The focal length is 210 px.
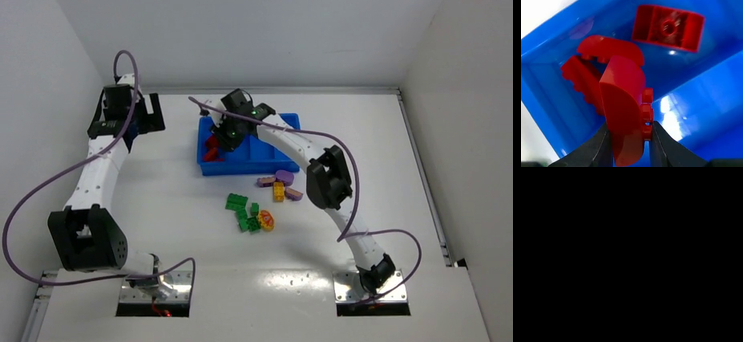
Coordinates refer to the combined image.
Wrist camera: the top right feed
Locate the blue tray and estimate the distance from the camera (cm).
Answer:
[530, 69], 17.3 cm

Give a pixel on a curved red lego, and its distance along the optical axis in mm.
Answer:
(623, 107), 111 mm

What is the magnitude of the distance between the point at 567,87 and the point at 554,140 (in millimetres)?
71

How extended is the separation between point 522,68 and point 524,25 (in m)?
0.092

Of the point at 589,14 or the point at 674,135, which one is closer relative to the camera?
the point at 589,14

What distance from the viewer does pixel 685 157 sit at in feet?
0.263

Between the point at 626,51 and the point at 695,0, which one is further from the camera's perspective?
the point at 695,0

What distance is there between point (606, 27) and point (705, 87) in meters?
0.122

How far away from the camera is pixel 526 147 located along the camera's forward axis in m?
0.247

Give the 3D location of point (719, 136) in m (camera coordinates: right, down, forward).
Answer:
(0.098, 0.059, 0.232)

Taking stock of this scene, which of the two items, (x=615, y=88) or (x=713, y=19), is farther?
(x=713, y=19)

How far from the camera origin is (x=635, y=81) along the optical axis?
0.375 ft

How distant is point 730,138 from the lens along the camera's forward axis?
219 mm

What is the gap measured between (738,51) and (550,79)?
164mm

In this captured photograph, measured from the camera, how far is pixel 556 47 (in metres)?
0.180

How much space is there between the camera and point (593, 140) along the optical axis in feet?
0.331

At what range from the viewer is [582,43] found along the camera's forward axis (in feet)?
0.638

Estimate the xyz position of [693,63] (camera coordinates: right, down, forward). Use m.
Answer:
(0.064, -0.021, 0.222)

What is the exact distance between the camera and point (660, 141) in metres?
0.099
